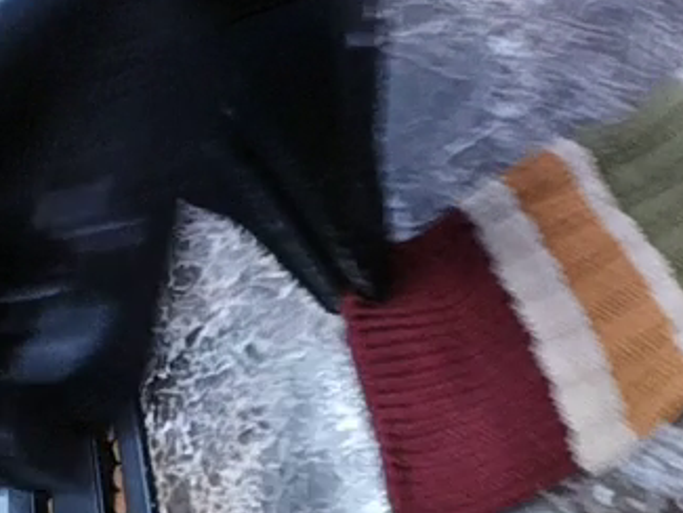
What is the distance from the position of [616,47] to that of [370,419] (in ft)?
0.392

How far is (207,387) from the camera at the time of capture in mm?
191

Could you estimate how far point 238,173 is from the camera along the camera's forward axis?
5.07 inches

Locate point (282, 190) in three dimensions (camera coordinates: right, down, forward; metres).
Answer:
(-0.011, -0.012, 0.134)

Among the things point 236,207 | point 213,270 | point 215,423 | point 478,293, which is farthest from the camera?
point 213,270

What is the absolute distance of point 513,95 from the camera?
0.629 ft

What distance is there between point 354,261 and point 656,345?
6.6cm

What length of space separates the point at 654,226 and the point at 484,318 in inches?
1.76

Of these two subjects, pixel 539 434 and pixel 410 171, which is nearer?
pixel 539 434

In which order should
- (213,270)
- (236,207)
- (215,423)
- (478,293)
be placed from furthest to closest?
(213,270) > (215,423) > (478,293) > (236,207)

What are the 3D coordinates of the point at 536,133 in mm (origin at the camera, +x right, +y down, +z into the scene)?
(51, -32, 182)

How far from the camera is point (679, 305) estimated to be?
142mm

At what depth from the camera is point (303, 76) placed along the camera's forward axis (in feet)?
0.368

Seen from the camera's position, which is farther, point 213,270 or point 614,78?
point 213,270

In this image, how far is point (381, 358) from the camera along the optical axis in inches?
6.17

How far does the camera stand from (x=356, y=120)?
12.2 centimetres

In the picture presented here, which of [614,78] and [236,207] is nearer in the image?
[236,207]

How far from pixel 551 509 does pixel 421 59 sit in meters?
0.138

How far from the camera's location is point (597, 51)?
18.5 centimetres

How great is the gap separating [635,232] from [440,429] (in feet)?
0.206

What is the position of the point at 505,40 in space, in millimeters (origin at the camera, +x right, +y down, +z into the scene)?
(48, -64, 203)

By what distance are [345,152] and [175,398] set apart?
10.0 cm

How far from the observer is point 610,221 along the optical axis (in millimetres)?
158
